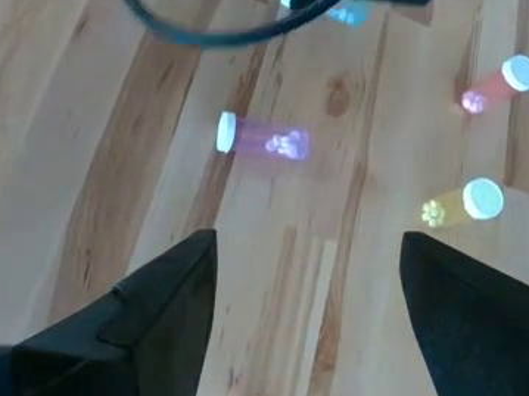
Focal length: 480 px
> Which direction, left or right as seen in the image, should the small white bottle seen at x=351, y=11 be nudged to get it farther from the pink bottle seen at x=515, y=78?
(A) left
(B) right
(A) left
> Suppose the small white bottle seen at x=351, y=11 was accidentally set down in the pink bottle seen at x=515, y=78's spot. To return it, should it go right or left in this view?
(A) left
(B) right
(A) left
